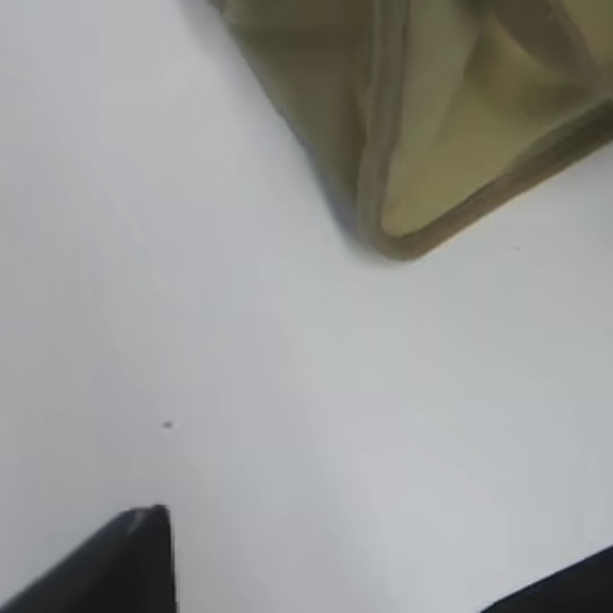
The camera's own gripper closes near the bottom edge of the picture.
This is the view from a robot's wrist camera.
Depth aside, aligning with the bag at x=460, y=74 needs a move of 15 millimetres to the right and 42 millimetres up.
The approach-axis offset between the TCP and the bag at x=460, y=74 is 244 millimetres.
